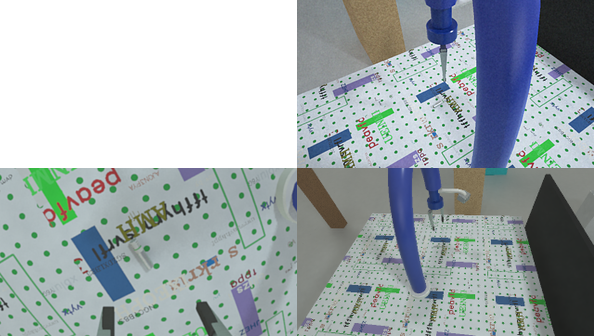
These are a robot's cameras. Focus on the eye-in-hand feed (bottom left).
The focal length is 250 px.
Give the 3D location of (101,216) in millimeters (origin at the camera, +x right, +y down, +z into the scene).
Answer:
(-57, -43, 296)

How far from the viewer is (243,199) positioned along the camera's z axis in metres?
0.32

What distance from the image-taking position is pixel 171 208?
0.999 feet

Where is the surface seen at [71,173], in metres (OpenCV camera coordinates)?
(-0.089, -0.092, 0.270)

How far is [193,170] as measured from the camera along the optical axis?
290mm

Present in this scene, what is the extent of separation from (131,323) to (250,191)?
0.834 feet

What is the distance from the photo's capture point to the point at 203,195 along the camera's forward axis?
305mm

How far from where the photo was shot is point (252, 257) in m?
0.35

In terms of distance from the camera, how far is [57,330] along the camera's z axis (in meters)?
0.35

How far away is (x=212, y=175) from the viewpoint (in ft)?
0.97

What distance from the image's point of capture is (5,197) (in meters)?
0.27

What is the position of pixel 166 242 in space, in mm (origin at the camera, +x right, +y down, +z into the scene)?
(23, -13, 321)

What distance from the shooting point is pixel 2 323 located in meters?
0.34
